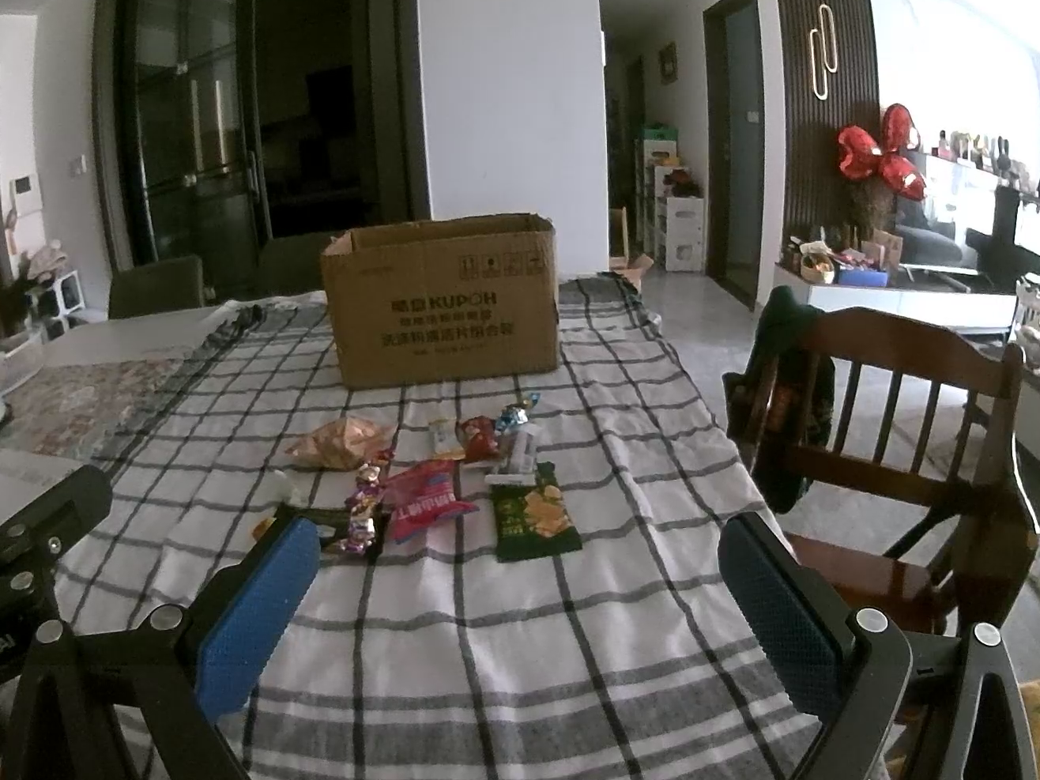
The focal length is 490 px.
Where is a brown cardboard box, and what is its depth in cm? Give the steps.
Location: (426, 300)
Endpoints: (330, 310), (556, 289)
Apparent size = √((556 − 330)² + (310 − 289)²) = 227 px
Real size ≈ 22.5 cm
Distance from the camera = focal length × real size / apparent size = 490 × 22.5 / 227 = 48.6 cm
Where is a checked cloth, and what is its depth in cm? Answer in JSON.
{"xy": [443, 696], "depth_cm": 19.5}
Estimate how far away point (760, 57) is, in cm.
209.6
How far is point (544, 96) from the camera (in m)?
1.39
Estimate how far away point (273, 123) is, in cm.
152.9
